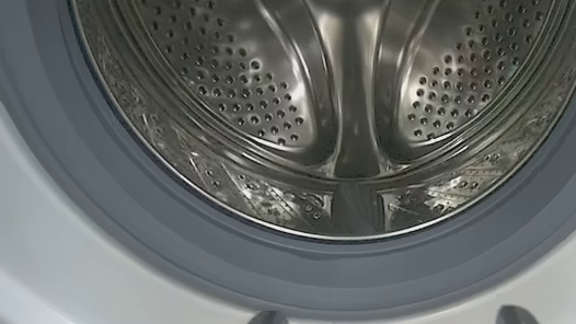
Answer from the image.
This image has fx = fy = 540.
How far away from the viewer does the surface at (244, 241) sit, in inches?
14.3 in

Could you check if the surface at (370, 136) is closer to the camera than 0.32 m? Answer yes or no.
no

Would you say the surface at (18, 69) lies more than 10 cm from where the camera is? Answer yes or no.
yes

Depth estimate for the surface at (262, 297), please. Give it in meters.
0.336 m

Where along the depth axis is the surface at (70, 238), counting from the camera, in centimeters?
32.8 cm

